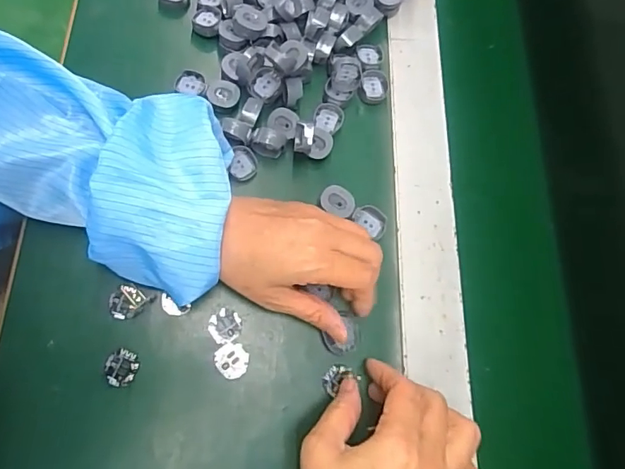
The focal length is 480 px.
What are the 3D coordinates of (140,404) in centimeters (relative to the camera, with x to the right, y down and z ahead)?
(-12.2, 11.8, 34.4)

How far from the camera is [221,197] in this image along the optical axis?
30.7 cm

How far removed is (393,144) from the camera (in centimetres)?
42.4

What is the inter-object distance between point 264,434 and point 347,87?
0.921ft

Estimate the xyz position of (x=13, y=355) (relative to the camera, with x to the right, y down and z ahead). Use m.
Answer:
(-0.213, 0.086, 0.330)

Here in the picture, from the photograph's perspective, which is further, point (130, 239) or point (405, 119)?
point (405, 119)

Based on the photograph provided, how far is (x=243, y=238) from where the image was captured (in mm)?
327

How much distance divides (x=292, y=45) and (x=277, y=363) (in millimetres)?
253

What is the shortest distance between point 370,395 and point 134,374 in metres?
0.170

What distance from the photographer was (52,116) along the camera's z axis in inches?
12.37

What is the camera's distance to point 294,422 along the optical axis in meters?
0.361

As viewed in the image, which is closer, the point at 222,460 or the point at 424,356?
the point at 222,460

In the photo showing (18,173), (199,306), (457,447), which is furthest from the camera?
(199,306)

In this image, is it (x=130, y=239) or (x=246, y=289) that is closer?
(x=130, y=239)

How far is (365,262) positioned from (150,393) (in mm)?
178

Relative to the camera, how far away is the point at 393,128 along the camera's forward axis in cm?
42.7

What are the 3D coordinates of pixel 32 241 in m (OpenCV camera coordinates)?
(-0.210, 0.005, 0.340)

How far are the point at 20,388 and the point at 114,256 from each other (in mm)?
120

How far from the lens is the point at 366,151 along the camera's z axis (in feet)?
1.384

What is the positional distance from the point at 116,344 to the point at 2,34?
243 millimetres

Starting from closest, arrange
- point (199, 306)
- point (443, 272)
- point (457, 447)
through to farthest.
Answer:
point (457, 447)
point (199, 306)
point (443, 272)

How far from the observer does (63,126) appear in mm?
317

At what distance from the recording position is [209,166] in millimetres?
305
